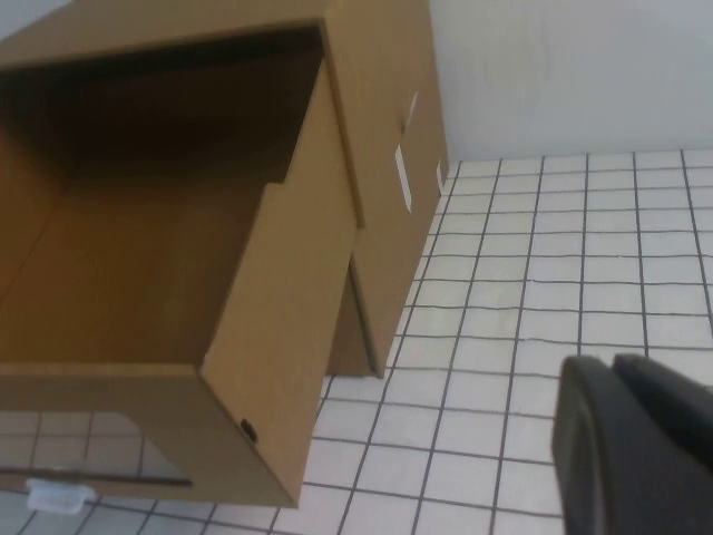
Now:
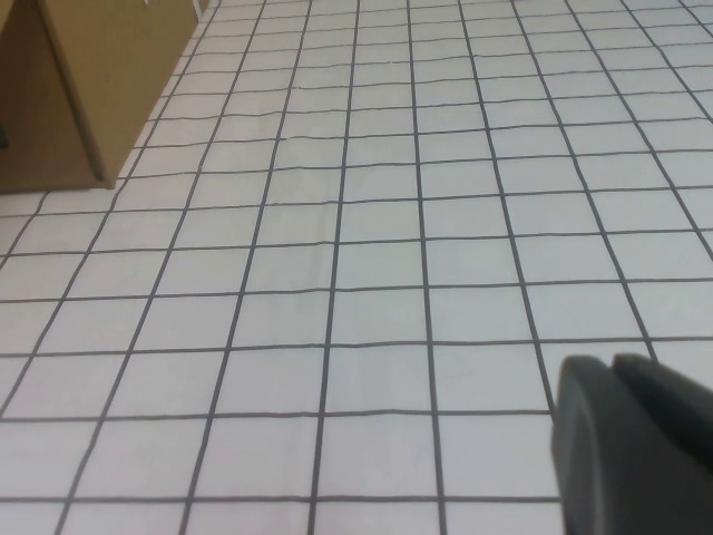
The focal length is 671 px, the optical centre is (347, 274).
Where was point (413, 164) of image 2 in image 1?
hidden
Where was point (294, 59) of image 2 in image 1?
[528, 245]
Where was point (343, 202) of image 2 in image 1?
hidden
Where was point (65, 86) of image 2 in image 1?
[360, 314]
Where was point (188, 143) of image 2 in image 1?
[440, 335]
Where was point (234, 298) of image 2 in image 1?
[488, 512]
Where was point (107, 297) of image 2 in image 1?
[387, 492]
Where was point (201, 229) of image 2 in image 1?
[454, 433]
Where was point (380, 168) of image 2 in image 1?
hidden
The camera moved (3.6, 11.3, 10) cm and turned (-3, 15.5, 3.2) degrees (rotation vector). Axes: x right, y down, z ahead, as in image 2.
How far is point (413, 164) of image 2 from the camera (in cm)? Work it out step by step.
In image 1: hidden, so can't triangulate
Depth ≈ 42.7 cm
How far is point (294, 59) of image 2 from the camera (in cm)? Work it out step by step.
In image 1: (528, 245)
Lens distortion: small
Corrected for the turn = (528, 245) rotated by (3, -15.5, -3.2) degrees = (340, 206)
Parallax in y = 206 − 59 = 147 px
Pixels from centre = 206 − 274 = -68 px
Depth = (focal length × move down − pixels from centre × move ahead) ÷ parallax = (671 × 11.3 − (-68) × 10) ÷ 147 = (7582.3 − (-680)) ÷ 147 = 8262.3 ÷ 147 = 56.2 cm
